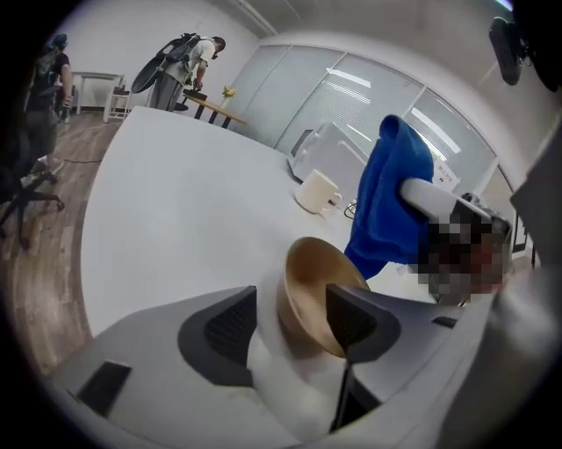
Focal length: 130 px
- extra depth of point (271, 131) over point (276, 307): 155.5 cm
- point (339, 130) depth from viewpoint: 39.3 cm
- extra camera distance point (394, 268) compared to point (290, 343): 39.0 cm
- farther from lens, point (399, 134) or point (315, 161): point (315, 161)
